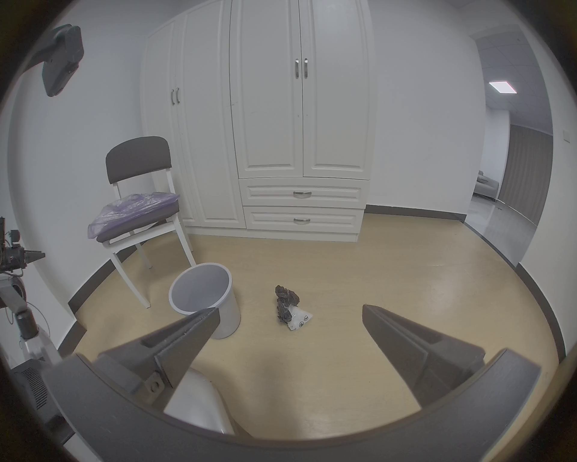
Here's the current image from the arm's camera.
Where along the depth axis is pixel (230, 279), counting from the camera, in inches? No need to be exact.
I'd estimate 19 in.

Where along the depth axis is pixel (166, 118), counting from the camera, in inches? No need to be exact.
I'd estimate 29 in.

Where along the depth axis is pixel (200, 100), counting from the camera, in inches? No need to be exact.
I'd estimate 27 in.

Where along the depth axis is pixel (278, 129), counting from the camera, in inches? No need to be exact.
I'd estimate 30 in.

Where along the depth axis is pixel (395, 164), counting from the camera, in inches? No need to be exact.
I'd estimate 48 in.

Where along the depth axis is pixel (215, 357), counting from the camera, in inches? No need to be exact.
I'd estimate 17 in.

